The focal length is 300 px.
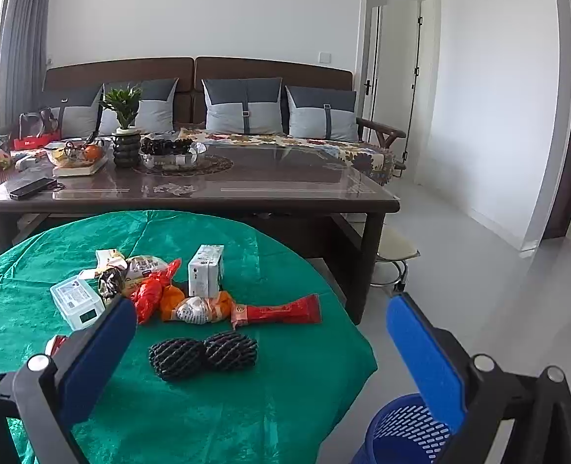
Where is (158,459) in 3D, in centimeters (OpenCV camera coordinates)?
(-11.4, 22.1, 21.0)

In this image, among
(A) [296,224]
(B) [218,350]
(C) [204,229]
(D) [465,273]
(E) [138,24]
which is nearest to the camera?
(B) [218,350]

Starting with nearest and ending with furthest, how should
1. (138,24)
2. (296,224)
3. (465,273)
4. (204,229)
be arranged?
(204,229), (296,224), (465,273), (138,24)

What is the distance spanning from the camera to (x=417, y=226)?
1983 mm

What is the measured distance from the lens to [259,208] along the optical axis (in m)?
0.773

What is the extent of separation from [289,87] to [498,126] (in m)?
1.745

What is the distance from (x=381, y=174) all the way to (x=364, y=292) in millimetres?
1128

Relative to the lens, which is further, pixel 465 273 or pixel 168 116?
pixel 168 116

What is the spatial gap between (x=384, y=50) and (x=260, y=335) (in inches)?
143.41

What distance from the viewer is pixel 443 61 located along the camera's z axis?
7.748 ft

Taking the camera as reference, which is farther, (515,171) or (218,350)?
(515,171)

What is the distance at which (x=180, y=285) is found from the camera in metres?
0.437

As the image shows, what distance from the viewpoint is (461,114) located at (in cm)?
228.9

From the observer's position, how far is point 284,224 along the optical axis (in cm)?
118.3

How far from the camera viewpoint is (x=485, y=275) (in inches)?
57.84

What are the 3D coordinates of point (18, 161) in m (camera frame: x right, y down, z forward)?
(-1.261, -0.319, 0.991)

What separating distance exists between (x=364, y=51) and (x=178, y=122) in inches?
68.17

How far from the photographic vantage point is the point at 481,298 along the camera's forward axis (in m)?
1.274

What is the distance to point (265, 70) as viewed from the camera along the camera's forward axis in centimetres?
208.4

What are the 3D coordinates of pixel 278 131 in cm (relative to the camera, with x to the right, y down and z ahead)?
(-4.6, -73.9, 215.0)

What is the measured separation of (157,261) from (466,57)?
2.957 metres

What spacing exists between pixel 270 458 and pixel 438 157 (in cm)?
302.2
